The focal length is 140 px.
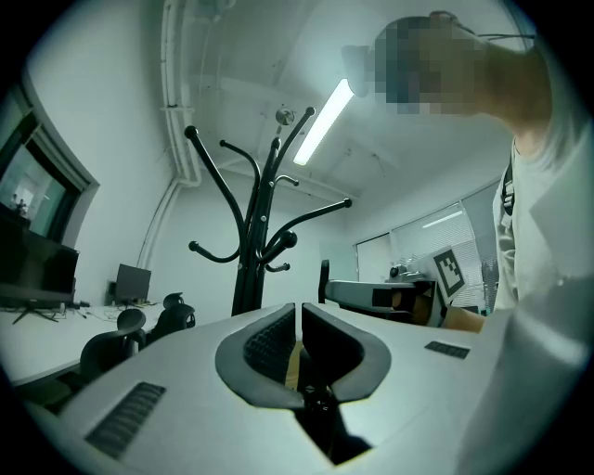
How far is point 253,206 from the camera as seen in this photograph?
0.30 meters

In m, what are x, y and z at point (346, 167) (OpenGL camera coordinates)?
(1.045, 1.451, -2.694)

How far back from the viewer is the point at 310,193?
3.20m

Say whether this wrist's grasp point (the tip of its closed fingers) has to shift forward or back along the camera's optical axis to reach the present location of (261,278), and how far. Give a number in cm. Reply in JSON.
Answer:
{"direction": "forward", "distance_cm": 14.3}

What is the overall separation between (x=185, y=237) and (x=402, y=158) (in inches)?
169.78

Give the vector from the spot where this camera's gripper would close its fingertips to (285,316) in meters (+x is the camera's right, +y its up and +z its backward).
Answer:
(-0.016, -0.004, 0.019)

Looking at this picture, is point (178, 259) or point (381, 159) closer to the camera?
point (178, 259)

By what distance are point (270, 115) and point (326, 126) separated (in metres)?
1.07

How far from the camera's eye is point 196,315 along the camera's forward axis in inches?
66.63

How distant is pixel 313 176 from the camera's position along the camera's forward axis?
304.0 cm

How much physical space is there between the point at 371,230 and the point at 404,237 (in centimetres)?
75.6

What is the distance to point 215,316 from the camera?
1.81 m

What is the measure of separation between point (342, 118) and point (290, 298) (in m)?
3.15

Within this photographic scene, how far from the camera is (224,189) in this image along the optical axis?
0.22 m

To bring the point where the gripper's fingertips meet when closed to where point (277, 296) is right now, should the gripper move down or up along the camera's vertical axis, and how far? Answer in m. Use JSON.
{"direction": "down", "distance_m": 1.012}

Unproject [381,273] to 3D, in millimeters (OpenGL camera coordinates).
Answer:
(1682, -742, -2485)

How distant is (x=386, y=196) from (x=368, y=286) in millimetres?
3194

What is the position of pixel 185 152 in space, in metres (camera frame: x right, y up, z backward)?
(-1.605, 1.199, -1.510)

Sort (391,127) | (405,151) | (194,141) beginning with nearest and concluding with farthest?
(194,141) < (391,127) < (405,151)

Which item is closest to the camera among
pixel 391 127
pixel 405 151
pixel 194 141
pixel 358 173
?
pixel 194 141

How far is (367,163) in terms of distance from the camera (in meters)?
2.52

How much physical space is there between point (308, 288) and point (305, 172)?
2.46 meters

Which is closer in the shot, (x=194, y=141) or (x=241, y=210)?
(x=194, y=141)

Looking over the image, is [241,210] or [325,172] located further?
[325,172]

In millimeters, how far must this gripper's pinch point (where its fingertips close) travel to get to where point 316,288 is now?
2812

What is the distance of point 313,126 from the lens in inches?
52.35

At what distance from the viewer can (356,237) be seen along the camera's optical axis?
322.9 cm
